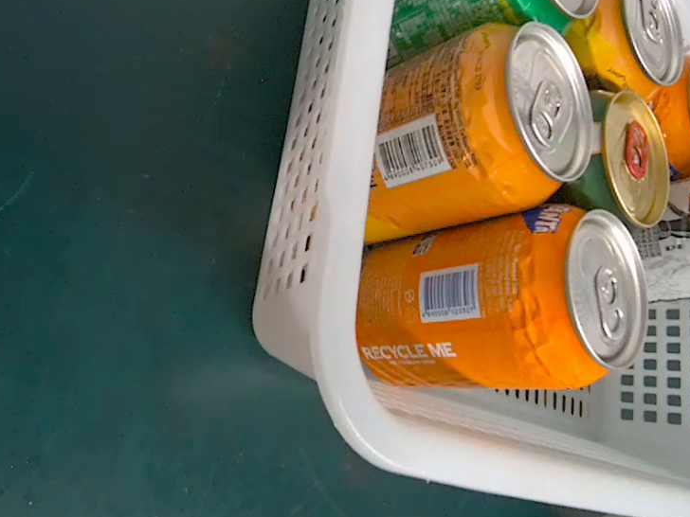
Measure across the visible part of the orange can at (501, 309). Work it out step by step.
Actual size ≈ 6.0 cm
Edge pixels: (501, 217), (501, 388)
Size in pixels = 388 - 217 = 171 px
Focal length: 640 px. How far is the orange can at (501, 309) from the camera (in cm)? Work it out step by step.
Distance = focal length * actual size / size in pixels = 640 * 6.0 / 171 = 22.5 cm
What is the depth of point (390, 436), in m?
0.174
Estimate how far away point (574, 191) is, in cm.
24.6
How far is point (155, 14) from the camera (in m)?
0.263
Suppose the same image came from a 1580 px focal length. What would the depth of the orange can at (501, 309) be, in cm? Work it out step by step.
Distance = focal length * actual size / size in pixels = 1580 * 6.0 / 171 = 55.4 cm
